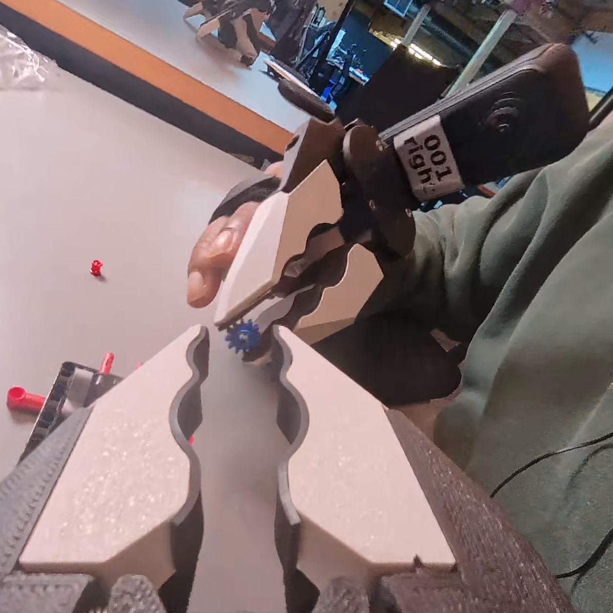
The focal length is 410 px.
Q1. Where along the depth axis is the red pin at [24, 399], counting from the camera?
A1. Close to 16.0 centimetres.

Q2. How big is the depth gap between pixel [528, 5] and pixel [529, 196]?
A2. by 574.2 centimetres

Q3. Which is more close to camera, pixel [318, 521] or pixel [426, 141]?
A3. Pixel [318, 521] is closest.

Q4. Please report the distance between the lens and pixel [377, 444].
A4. Looks like 8.5 centimetres.

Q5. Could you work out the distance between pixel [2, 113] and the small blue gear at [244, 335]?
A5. About 38.7 centimetres apart.

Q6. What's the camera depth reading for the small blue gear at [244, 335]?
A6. 14.9 centimetres.

